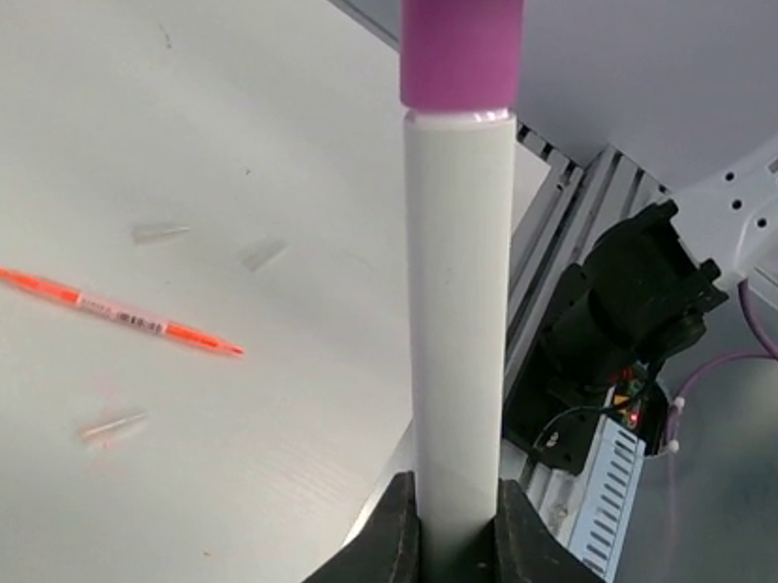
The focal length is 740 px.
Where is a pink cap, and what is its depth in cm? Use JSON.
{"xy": [461, 10], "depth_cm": 7.2}
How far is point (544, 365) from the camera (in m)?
0.545
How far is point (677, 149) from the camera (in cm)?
75.1
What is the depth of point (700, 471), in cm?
59.5
